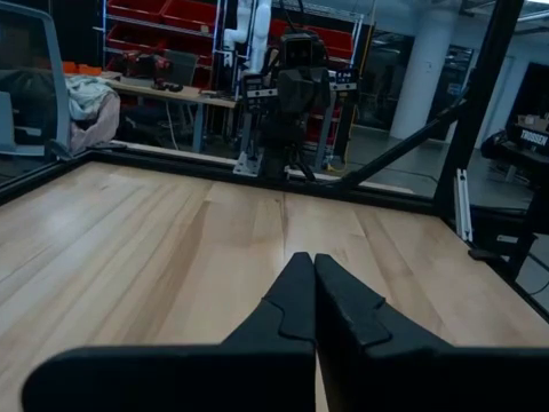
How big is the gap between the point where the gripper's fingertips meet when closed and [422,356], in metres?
0.066

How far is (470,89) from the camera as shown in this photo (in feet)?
2.335

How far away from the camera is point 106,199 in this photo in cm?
59.7

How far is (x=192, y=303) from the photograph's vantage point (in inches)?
14.97

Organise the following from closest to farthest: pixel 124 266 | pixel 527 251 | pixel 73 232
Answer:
1. pixel 124 266
2. pixel 73 232
3. pixel 527 251

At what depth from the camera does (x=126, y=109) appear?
345.3 centimetres

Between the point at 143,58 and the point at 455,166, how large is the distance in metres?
3.107

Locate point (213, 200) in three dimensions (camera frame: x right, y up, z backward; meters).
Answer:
(-0.108, 0.009, -0.664)

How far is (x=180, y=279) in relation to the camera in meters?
0.419

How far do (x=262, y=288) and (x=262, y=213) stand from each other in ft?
0.775

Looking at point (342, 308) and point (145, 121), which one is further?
point (145, 121)

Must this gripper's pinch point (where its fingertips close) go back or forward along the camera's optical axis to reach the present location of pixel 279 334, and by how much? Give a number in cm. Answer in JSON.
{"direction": "back", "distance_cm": 4.8}

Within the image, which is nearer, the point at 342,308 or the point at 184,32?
the point at 342,308

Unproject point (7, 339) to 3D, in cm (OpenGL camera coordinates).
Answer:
(-21.5, -10.8, -30.3)

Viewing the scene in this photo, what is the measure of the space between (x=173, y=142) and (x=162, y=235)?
10.308 feet

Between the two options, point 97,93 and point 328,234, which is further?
point 97,93

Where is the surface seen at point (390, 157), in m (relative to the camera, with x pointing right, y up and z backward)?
(0.245, 0.102, -0.775)

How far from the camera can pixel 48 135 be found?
1917 mm

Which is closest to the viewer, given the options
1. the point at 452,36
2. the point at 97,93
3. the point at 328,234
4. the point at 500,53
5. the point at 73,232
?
the point at 73,232

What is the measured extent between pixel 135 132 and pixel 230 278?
331.0cm

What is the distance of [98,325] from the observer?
33.2 cm

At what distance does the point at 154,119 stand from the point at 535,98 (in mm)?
4919

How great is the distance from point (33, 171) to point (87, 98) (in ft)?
5.168

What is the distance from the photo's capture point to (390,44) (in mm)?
5008

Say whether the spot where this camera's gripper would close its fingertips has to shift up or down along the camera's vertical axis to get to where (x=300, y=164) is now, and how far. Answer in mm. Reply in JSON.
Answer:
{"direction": "up", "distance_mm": 110}

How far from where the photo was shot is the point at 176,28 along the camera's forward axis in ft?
12.687

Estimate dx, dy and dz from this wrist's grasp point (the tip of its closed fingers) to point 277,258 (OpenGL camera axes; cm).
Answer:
(-1.0, -5.0, -39.3)
